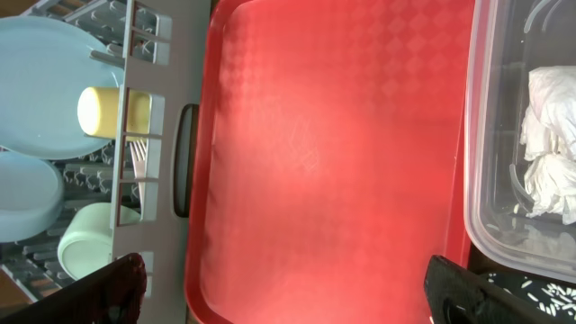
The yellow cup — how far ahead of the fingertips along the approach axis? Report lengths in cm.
25.1cm.

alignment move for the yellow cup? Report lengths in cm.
21.0cm left; 0.1cm up.

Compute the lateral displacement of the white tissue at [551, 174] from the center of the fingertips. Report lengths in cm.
15.5cm right.

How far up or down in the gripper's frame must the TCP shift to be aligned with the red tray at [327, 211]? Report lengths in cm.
8.8cm down.

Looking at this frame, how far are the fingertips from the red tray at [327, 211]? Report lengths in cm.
18.8cm.

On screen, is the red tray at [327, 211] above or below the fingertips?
Above.

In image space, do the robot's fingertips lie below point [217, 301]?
No.

